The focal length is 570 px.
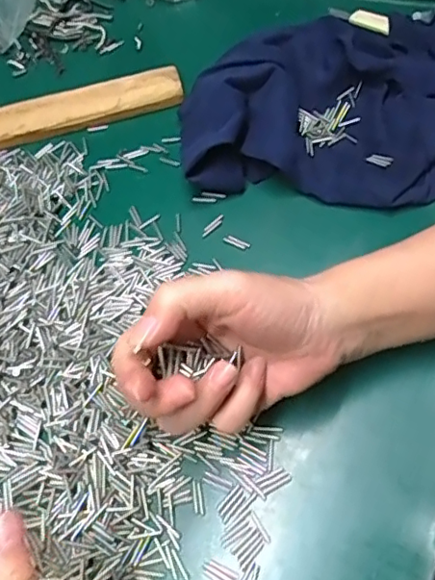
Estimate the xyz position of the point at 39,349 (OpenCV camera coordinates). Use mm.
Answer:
(-111, 37, 374)

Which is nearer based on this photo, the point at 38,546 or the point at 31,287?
the point at 38,546

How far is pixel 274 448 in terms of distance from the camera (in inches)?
13.31

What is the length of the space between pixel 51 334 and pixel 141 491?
0.12m

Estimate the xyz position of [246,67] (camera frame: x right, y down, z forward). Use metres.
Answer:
(0.022, -0.166, 0.414)

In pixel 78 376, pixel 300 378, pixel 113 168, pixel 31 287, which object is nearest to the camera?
pixel 300 378

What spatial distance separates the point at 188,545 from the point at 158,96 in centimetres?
32.7

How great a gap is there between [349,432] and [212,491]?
8.5cm

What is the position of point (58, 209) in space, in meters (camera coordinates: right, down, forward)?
(-0.120, -0.061, 0.436)

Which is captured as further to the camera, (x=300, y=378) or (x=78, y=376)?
(x=78, y=376)

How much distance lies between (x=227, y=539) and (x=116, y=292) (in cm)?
16.8

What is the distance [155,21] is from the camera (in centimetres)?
51.4

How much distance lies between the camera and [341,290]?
297mm

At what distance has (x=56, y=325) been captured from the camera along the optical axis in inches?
15.05

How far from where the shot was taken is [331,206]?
40.1 cm

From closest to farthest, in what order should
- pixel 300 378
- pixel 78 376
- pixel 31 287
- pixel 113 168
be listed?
pixel 300 378, pixel 78 376, pixel 31 287, pixel 113 168

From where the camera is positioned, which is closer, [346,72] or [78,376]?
[78,376]

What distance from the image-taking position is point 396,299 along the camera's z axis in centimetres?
30.2

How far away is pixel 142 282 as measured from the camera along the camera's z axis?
1.295 ft

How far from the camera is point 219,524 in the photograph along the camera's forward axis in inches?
12.85

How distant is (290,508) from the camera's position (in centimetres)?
32.5

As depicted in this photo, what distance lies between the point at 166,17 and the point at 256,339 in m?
0.37

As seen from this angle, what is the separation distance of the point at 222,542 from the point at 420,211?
243 mm
